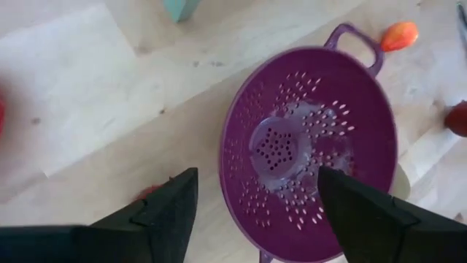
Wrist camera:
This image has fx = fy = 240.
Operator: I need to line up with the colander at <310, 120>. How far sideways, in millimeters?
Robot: Right 57 mm
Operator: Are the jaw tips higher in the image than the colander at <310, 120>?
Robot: No
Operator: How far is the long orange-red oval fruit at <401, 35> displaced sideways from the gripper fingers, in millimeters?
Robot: Right 175 mm
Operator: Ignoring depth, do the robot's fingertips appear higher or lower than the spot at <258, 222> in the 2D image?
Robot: Higher
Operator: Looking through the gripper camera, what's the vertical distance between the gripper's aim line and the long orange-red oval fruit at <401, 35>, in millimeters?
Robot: Up 70 mm
